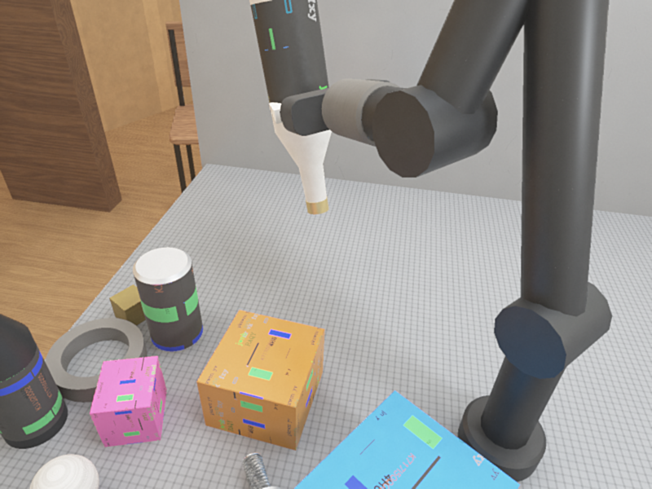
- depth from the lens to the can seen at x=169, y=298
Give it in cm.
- Roughly 54.9 centimeters
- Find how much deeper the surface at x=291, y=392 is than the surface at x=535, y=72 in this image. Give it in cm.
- Roughly 15.6 centimeters
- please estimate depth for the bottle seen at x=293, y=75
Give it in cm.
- Roughly 54.7 centimeters
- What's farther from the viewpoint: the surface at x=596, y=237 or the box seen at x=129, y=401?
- The surface at x=596, y=237
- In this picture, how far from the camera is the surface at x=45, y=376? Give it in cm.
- Roughly 48.2 centimeters
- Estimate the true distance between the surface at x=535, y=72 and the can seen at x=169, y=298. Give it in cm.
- Roughly 43.2 centimeters
